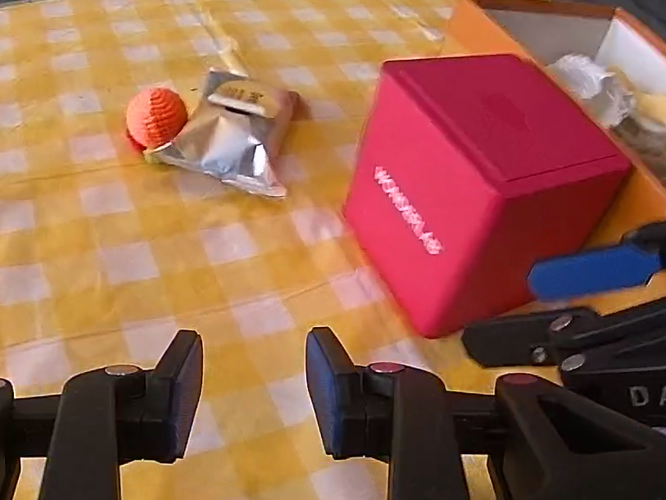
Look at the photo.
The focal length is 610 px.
Q1. Could a parallel gripper set to 2.1 cm close around the small orange crocheted ball?
A1. no

Q2. Any idea how far the small orange crocheted ball at [156, 117] is from the crinkled silver foil snack packet at [234, 140]?
A2. 5.3 cm

Q3. Report the depth value at the crinkled silver foil snack packet.
A3. 39.5 cm

